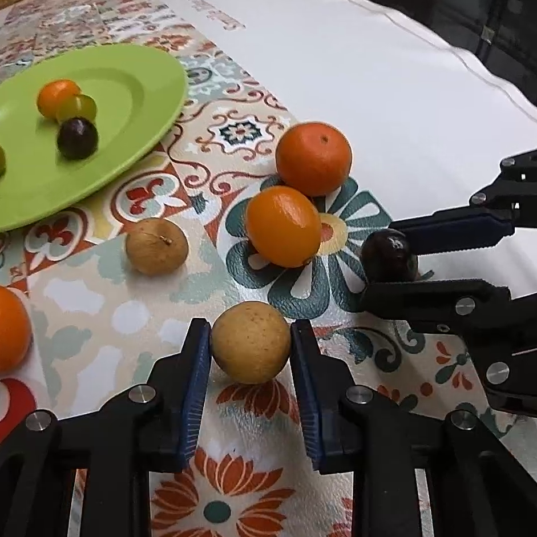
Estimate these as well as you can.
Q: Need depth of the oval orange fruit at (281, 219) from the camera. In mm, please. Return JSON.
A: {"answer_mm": 149}
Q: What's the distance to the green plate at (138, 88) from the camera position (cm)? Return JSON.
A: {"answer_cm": 24.3}
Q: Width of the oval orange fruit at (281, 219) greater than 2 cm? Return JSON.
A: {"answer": true}
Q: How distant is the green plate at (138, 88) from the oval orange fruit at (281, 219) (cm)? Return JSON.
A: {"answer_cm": 17.5}
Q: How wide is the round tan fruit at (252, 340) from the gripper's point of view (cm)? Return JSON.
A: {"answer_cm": 2.6}
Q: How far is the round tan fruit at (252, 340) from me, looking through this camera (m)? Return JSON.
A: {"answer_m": 0.108}
